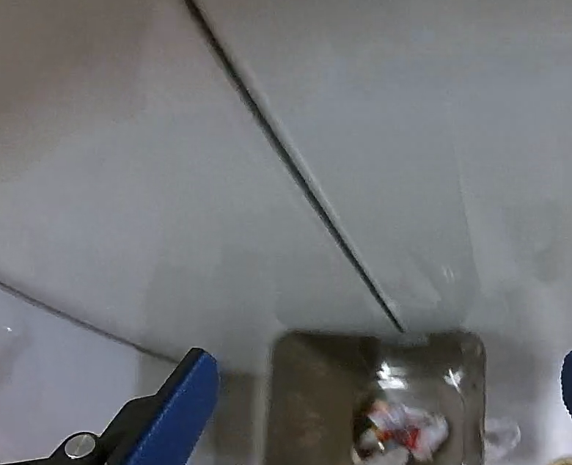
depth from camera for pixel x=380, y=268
Around 10.7 inches
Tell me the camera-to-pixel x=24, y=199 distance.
Around 9.5 inches
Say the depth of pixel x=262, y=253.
Around 10.6 inches
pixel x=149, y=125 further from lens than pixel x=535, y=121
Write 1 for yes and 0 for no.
1
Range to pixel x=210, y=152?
Around 7.2 inches
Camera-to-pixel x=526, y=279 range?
Around 10.4 inches
